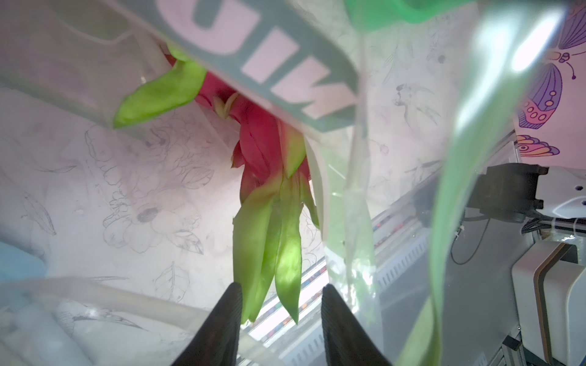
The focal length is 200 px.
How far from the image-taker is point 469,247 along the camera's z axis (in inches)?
19.59

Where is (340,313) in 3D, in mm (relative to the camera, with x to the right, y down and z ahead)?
(20, 45, 73)

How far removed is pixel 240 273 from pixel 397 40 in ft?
1.485

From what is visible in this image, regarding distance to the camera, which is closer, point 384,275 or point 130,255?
point 130,255

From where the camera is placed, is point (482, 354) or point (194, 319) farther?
point (482, 354)

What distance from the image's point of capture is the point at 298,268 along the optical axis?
138 millimetres

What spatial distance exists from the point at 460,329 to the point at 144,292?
67.8cm

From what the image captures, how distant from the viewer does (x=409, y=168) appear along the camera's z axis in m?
0.403

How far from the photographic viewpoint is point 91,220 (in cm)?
23.2

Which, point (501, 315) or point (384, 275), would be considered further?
point (501, 315)

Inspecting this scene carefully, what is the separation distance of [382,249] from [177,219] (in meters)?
0.359

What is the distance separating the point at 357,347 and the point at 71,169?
1.008 ft

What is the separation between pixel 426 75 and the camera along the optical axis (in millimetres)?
406

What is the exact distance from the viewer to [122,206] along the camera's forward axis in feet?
0.795

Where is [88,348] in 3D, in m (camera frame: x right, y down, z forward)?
(-0.223, 0.182, 0.235)

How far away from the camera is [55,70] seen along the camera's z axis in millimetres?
216

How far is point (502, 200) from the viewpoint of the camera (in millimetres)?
335

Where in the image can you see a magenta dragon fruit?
(262,149)
